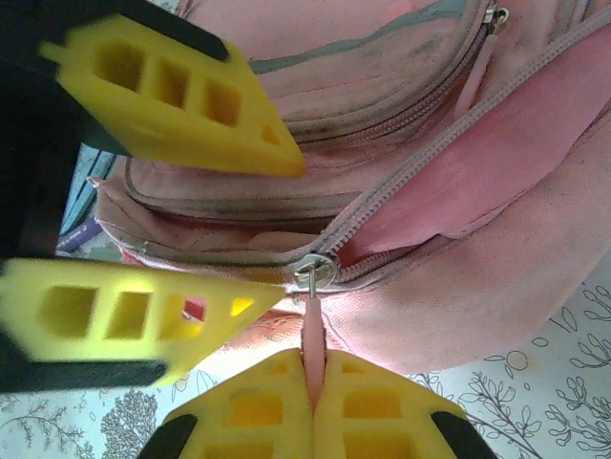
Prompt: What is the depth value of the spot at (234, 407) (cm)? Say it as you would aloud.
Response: seven centimetres

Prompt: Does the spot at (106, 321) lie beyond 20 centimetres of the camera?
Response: no

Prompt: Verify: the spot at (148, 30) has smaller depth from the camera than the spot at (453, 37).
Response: yes

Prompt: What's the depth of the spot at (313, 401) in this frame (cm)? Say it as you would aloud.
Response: seven centimetres

